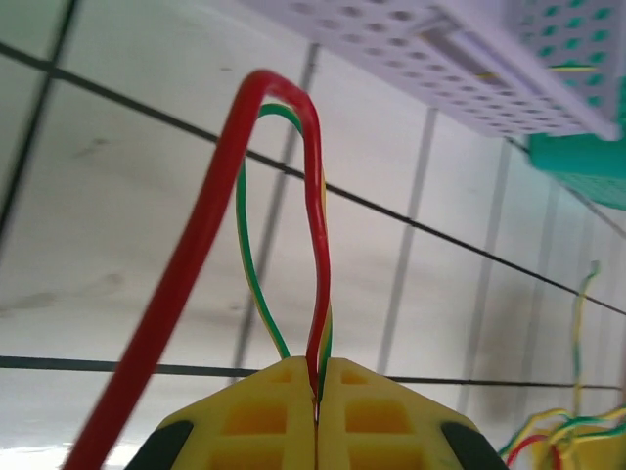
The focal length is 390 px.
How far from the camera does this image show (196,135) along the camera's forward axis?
0.539ft

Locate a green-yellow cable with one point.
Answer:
(249, 255)

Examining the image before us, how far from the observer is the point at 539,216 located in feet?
1.176

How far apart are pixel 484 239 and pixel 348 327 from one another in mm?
150

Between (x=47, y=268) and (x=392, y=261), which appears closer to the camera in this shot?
(x=47, y=268)

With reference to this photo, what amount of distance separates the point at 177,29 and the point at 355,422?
6.29 inches

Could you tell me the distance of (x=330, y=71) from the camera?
20.5cm

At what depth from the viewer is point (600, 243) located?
459mm

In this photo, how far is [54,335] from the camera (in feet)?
0.449

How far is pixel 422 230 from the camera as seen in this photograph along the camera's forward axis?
25.6 centimetres

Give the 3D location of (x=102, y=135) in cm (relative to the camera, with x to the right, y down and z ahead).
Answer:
(-7.8, -3.8, 14.3)

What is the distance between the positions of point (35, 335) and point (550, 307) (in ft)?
1.372

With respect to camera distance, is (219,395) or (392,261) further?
(392,261)

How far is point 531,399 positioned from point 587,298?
158 millimetres

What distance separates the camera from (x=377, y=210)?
231 millimetres

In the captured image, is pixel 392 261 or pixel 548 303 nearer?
pixel 392 261

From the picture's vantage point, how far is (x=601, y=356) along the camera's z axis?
47.9cm

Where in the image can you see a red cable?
(210,220)

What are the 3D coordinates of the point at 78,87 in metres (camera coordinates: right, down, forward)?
(-0.084, -0.054, 0.138)
